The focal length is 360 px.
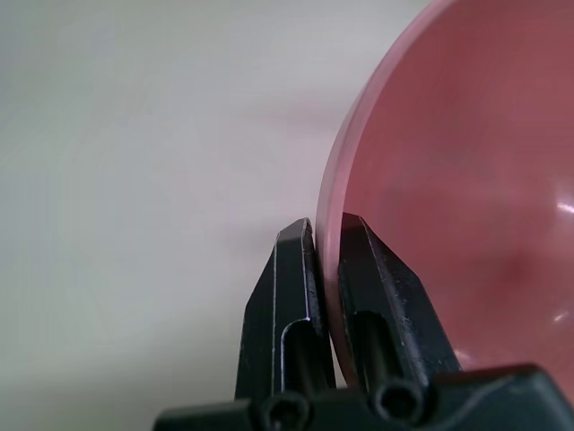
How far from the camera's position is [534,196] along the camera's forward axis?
131 mm

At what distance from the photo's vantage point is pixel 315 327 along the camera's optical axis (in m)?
0.063

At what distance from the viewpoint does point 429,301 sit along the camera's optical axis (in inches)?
2.58

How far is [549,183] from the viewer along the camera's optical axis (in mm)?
130

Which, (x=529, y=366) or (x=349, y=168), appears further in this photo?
(x=349, y=168)

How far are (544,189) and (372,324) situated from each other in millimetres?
113

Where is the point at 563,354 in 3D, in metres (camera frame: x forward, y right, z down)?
(0.131, 0.106, 0.053)

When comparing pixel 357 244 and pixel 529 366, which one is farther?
pixel 357 244

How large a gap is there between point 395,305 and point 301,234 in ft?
0.084

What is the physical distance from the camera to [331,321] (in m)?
0.070

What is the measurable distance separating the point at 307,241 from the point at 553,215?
0.370 feet

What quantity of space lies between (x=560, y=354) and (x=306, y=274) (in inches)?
4.95

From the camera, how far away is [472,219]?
0.128 m

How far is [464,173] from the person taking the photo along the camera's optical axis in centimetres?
12.3

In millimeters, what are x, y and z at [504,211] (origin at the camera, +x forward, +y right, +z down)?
(131, 83, -1)

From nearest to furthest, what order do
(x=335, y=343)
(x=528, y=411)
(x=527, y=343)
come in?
1. (x=528, y=411)
2. (x=335, y=343)
3. (x=527, y=343)

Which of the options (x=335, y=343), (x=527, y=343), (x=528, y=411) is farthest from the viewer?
(x=527, y=343)

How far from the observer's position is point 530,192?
131mm

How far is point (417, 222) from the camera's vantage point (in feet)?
0.399

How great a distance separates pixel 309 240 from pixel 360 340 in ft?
0.087

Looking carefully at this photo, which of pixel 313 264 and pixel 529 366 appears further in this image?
pixel 313 264

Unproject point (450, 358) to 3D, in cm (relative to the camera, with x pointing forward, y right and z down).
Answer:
(5.7, 2.7, 2.3)

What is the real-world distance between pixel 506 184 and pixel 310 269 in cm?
9.9
